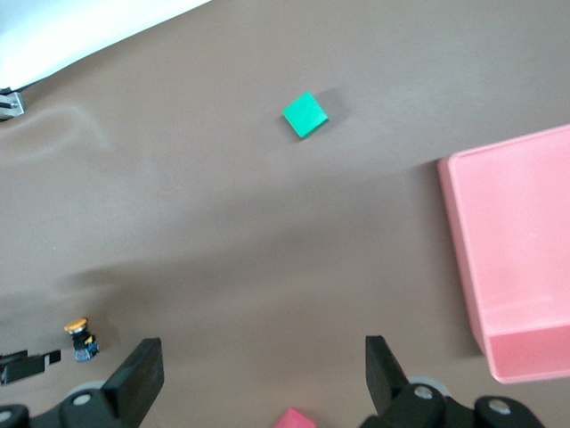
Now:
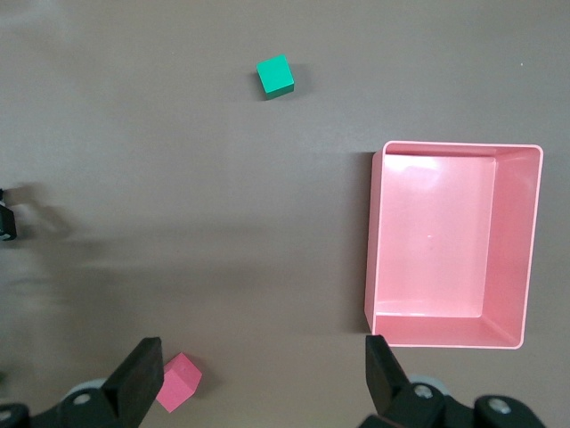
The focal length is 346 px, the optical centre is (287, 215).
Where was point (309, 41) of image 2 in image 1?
[331, 62]
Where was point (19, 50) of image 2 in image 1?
[72, 166]
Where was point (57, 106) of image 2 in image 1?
[115, 205]
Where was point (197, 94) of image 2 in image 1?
[233, 156]
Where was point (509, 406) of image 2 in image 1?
on the gripper
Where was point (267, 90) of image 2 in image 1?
[301, 134]
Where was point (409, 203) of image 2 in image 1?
[496, 204]
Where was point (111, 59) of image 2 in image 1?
[146, 147]
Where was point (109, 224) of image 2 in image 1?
[190, 300]
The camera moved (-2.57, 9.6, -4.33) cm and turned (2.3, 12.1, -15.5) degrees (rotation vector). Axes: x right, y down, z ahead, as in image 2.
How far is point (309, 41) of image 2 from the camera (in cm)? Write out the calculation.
Same point in image 1: (331, 62)
Lens distortion: small
Without the rotation = (331, 62) rotated by (-2.3, -12.1, 15.5) degrees = (295, 88)
Parallax in y = 88 - 41 = 47 px
Pixels from centre = 88 - 215 = -127 px
Depth = (focal length × move down - pixels from centre × move ahead) / parallax = (346 × 9.6 - (-127) × (-4.33)) / 47 = (3321.6 - 549.91) / 47 = 2771.69 / 47 = 59.0 cm
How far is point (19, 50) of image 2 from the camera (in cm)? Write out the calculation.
Same point in image 1: (72, 166)
Lens distortion: small
Without the rotation = (72, 166) rotated by (-2.3, -12.1, 15.5) degrees = (-18, 97)
Parallax in y = 97 - 50 = 47 px
Pixels from centre = 97 - 215 = -118 px
Depth = (focal length × move down - pixels from centre × move ahead) / parallax = (346 × 9.6 - (-118) × (-4.33)) / 47 = (3321.6 - 510.94) / 47 = 2810.66 / 47 = 59.8 cm
